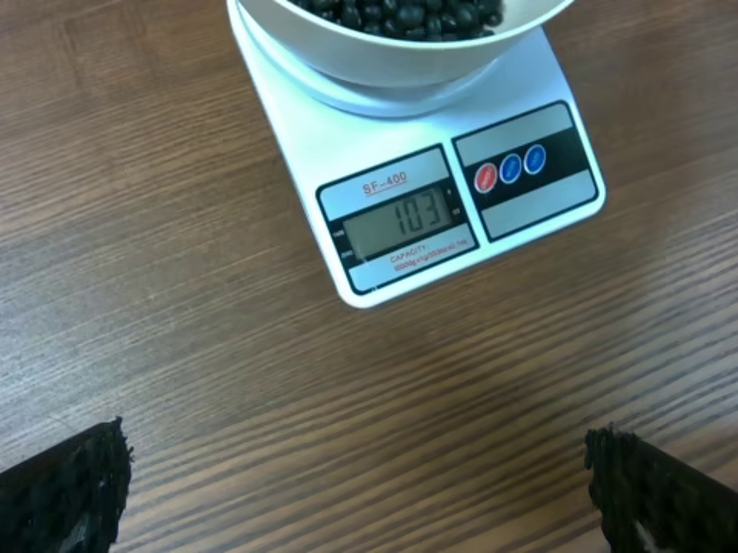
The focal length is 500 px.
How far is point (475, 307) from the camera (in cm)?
26.2
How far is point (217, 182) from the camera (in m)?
0.251
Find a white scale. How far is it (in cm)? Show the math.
Location: (443, 171)
Edge pixels: (286, 159), (553, 53)
Apparent span = √((553 − 286)² + (159 − 53)²) = 287 px
Real span ≈ 15.0 cm
Distance = focal length × real span / apparent span = 500 × 15.0 / 287 = 26.1 cm
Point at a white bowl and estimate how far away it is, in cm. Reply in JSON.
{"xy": [368, 60], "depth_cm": 17.6}
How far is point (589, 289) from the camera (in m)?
0.272
